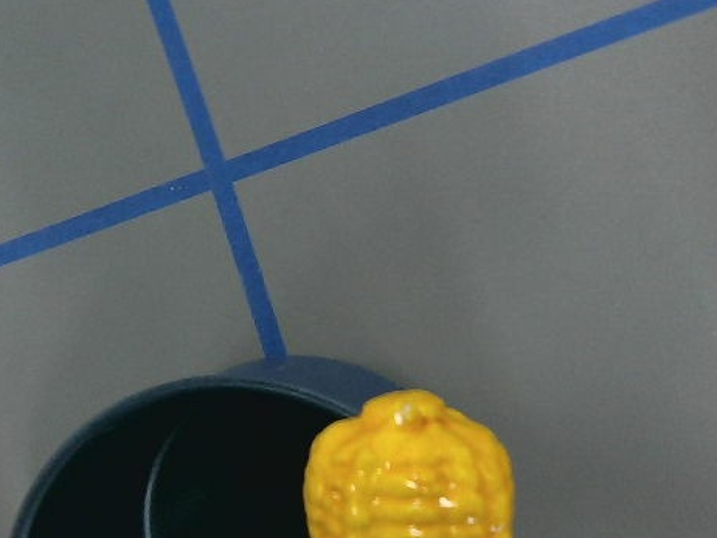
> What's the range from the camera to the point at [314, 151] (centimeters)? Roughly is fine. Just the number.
30
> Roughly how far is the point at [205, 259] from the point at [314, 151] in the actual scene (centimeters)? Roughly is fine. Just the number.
7
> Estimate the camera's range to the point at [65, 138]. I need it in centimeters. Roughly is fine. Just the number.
33
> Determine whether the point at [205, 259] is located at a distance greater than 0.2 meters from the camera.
Yes.
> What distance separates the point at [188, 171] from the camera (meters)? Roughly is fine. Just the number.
0.32
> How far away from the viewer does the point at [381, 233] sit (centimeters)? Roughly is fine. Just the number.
30
